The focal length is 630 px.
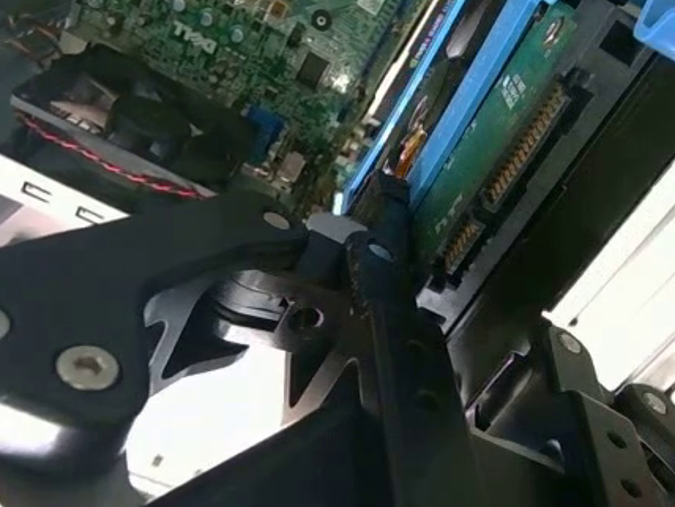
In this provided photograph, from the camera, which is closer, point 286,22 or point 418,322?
point 418,322

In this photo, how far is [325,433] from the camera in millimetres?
78

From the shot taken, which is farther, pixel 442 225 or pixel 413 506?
pixel 442 225

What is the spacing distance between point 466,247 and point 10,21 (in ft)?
0.951

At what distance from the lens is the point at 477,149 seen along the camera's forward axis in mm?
135

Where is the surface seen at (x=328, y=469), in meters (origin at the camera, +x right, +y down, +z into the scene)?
(-0.001, 0.025, 0.073)

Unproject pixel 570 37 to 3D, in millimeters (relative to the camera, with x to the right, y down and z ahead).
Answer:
(44, -41, 115)

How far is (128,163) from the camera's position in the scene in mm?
267

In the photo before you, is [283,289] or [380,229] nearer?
[283,289]

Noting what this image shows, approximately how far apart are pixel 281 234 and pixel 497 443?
0.049 m

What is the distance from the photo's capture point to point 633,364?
50.5 cm

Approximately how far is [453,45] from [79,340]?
150 mm

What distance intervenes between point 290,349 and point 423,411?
1.41 inches

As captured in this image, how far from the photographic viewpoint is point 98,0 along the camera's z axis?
14.80 inches

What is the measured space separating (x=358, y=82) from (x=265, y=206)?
29.1 centimetres

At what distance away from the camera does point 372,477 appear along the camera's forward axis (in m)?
0.071

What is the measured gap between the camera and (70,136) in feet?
0.866

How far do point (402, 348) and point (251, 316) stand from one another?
0.099ft

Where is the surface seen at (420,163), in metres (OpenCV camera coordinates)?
(0.021, -0.023, 0.161)

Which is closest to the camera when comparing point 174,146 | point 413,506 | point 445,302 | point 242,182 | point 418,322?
point 413,506

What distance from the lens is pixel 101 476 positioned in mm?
69

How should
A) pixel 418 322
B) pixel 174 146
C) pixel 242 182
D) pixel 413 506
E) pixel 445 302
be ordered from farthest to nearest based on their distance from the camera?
pixel 242 182, pixel 174 146, pixel 445 302, pixel 418 322, pixel 413 506

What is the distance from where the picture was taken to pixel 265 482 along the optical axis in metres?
0.069
